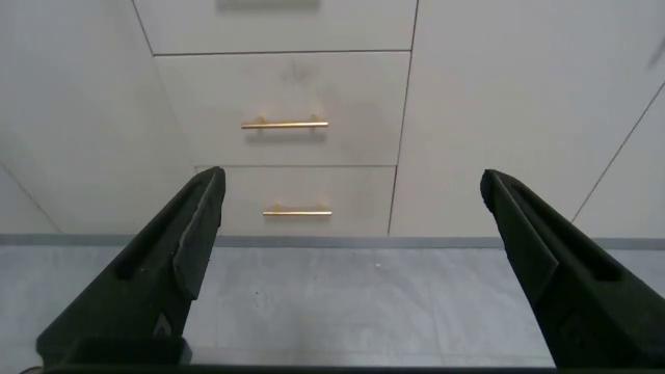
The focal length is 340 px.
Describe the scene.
A wall of pale, flat cabinet fronts stands above a light grey floor, with a stack of drawers left of centre. Bar-shaped metallic handles are mounted on the drawers. Two dark gripper fingers reach in from the left and right edges.
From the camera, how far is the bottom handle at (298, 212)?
Approximately 77.4 centimetres.
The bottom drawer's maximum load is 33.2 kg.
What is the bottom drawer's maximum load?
33.2 kg
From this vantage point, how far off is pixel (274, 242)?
About 87.7 centimetres from the camera.
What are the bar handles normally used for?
They are gripped to pull the drawers open.
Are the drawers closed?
Yes, they look closed.
